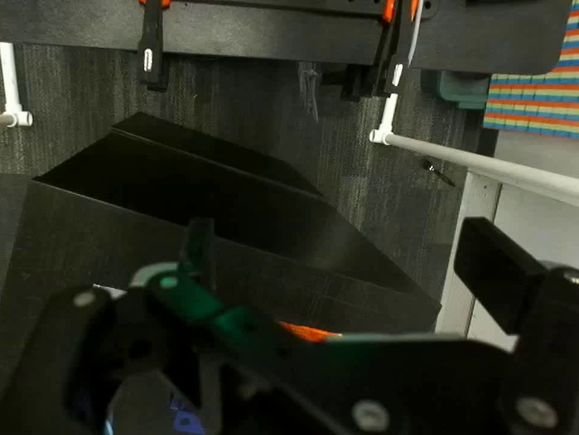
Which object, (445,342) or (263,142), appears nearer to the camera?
(445,342)

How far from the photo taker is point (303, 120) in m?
1.25

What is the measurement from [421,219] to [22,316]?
118.1cm

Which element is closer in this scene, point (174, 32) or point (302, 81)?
point (174, 32)

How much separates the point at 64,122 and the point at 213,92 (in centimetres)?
39.6

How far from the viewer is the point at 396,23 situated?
580 millimetres

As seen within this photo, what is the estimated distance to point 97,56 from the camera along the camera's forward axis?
43.40 inches

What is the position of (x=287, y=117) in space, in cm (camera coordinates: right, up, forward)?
(-0.5, 28.0, 124.2)

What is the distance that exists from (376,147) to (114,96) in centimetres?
73.9

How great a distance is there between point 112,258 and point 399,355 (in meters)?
0.41

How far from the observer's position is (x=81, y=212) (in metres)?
0.43

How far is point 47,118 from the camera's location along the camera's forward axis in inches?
43.86

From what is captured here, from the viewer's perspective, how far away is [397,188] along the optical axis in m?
1.36

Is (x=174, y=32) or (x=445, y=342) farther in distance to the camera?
(x=174, y=32)

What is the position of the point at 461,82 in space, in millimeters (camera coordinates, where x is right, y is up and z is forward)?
(475, 374, 1257)

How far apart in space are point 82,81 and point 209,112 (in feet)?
1.09

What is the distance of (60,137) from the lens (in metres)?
1.13

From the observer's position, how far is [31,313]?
0.44m

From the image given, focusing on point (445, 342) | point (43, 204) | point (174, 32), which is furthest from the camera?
point (174, 32)

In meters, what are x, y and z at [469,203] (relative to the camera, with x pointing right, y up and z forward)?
(0.548, 0.041, 1.387)

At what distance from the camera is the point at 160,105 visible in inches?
45.82

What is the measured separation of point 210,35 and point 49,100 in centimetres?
75.9

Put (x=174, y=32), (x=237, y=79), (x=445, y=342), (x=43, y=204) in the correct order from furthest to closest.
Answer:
1. (x=237, y=79)
2. (x=174, y=32)
3. (x=43, y=204)
4. (x=445, y=342)
